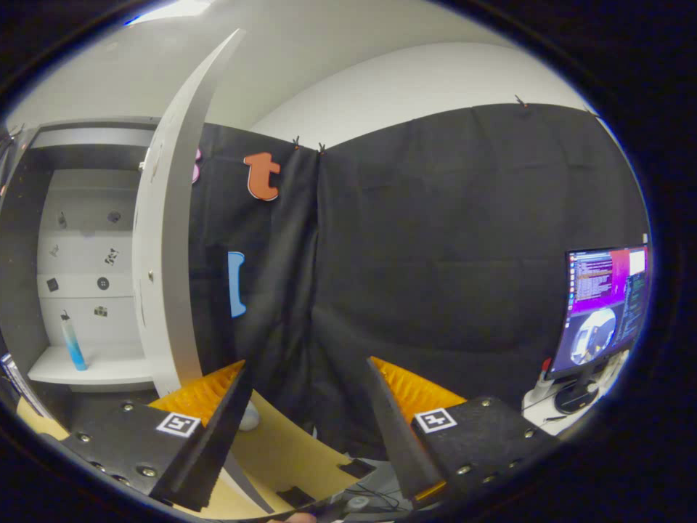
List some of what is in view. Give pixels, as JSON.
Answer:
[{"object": "cabinet door", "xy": [170, 240]}, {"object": "blue-and-white bottle", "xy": [72, 341]}, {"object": "tan tabletop", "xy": [282, 451]}, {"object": "lit monitor", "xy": [605, 306]}]

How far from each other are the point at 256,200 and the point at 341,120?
802 millimetres

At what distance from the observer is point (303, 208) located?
1.131 metres

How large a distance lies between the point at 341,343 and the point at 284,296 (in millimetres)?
359

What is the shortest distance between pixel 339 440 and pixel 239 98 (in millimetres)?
3095

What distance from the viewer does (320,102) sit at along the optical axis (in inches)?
52.57

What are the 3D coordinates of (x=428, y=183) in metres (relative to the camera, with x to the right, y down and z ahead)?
(0.316, -0.343, 0.843)

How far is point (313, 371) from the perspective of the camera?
1134 mm

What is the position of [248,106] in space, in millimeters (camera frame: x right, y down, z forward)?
(-864, -1743, 1671)

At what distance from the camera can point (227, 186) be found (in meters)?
0.869

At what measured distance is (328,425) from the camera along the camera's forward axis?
1025 millimetres

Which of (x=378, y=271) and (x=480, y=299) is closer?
(x=480, y=299)

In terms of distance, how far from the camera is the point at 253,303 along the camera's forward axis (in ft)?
3.200

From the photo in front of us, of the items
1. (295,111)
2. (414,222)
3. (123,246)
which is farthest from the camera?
(295,111)

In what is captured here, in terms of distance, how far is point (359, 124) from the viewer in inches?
44.13

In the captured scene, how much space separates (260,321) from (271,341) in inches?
5.50

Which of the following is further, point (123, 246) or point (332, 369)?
point (332, 369)

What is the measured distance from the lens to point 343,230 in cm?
107.2
